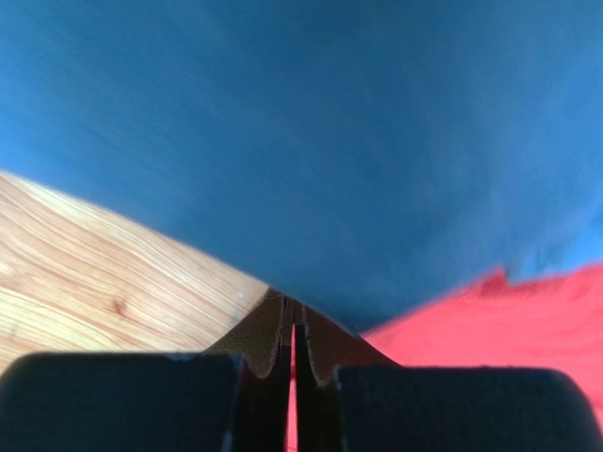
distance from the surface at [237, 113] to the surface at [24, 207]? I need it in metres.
0.075m
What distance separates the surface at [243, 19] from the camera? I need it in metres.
0.104m
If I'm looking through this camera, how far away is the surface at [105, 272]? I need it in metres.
0.146m
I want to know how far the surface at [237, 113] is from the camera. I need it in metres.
0.120m
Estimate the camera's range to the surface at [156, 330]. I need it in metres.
0.167m
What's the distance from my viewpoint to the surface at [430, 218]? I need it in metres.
0.151m
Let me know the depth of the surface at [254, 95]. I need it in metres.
0.117m
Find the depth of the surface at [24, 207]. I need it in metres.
0.127m
